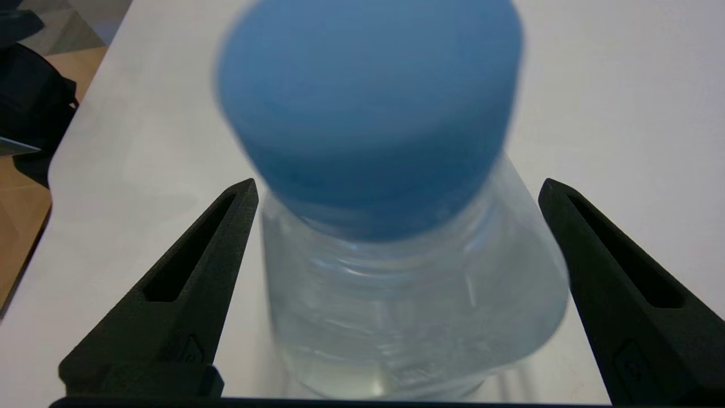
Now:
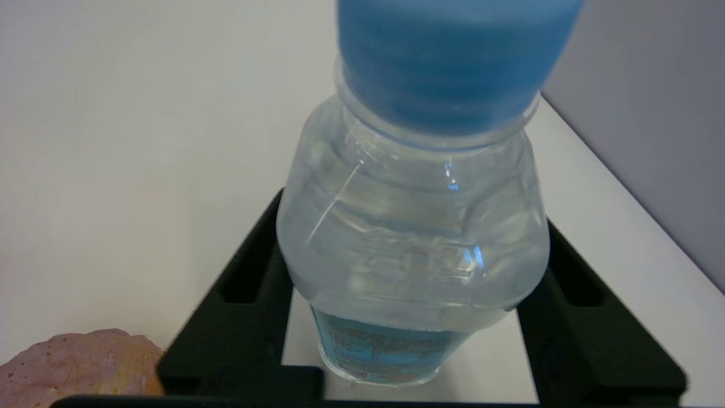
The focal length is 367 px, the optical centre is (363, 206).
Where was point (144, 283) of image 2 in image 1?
out of view
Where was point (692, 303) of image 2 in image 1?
out of view
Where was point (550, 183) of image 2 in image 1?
out of view
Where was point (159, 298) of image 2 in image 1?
out of view
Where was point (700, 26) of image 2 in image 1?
out of view
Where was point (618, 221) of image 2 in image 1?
out of view
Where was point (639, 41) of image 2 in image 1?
out of view
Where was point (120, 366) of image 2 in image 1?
out of view
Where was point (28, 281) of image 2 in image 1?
out of view
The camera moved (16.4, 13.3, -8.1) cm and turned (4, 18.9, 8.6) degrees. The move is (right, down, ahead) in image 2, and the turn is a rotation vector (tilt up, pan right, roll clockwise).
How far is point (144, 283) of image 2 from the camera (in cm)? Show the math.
In image 1: out of view, so can't triangulate
Estimated depth ≈ 20.6 cm
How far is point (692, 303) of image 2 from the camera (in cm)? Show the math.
In image 1: out of view, so can't triangulate
Estimated depth ≈ 21.4 cm
